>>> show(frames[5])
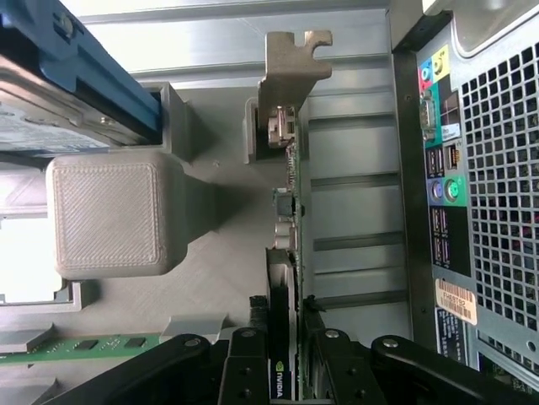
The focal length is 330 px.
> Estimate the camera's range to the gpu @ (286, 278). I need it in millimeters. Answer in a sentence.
I'd say 140 millimetres.
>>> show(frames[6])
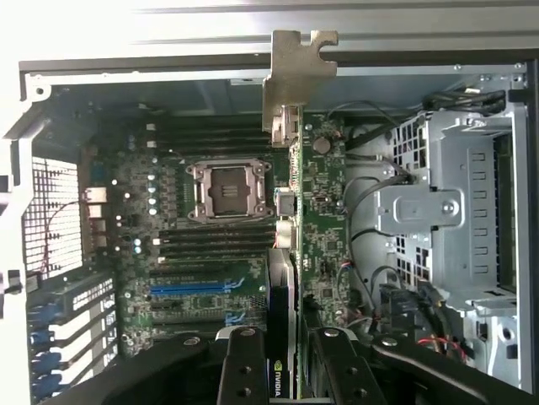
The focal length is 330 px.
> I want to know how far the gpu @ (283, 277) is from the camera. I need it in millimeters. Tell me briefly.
Depth: 138 millimetres.
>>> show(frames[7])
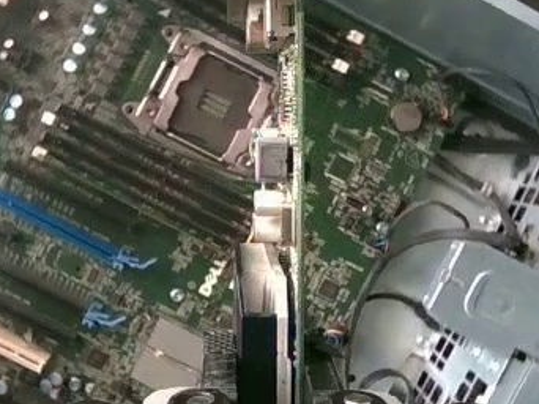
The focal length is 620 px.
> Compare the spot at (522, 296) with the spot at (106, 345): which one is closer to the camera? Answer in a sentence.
The closer one is the spot at (522, 296).
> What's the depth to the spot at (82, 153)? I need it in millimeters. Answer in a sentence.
Its depth is about 390 millimetres.
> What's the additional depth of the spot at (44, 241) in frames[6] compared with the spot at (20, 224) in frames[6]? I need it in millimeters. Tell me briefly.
Around 43 millimetres deeper.
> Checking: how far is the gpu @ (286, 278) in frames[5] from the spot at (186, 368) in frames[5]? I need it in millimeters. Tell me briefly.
58 millimetres
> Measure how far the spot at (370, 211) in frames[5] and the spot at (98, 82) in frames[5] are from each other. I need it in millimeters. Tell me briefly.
About 175 millimetres apart.
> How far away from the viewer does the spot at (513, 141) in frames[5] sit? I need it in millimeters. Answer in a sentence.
Its depth is about 136 millimetres.
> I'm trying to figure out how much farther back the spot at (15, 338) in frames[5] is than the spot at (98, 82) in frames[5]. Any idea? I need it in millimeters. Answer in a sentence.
My estimate is 84 millimetres.
